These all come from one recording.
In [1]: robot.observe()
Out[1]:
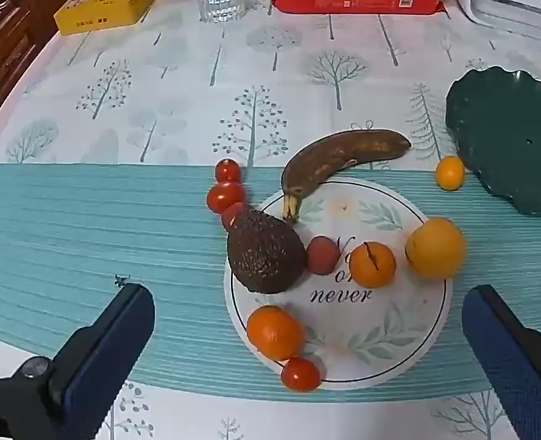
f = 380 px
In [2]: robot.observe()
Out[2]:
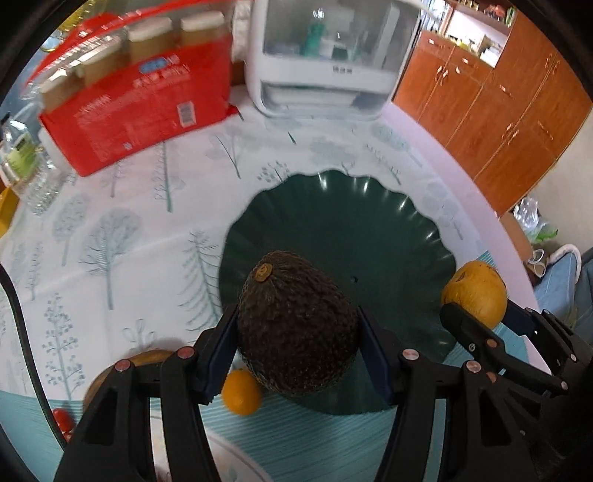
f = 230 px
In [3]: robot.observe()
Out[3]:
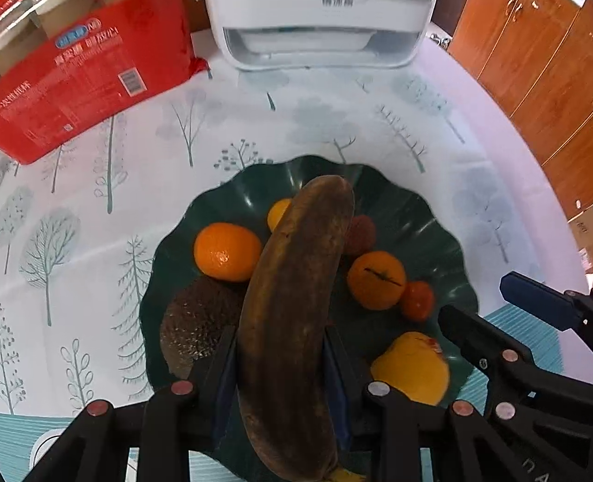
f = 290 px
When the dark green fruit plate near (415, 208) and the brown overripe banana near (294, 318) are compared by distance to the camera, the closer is the brown overripe banana.
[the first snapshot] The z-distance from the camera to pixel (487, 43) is 48.7 centimeters.
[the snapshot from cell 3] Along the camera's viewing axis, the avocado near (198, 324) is 13.8 centimeters out.
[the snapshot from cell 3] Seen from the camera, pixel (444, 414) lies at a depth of 6.7 centimeters.
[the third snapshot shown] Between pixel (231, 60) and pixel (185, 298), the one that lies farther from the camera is pixel (231, 60).
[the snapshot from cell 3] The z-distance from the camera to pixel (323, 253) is 11.2 centimeters.
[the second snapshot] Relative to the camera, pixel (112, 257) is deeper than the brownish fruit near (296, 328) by 10.9 centimeters.
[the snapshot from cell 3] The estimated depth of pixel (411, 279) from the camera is 20.0 centimeters.
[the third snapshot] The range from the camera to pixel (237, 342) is 10.2 centimeters.
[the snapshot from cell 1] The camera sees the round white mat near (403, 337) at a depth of 29.2 centimeters.
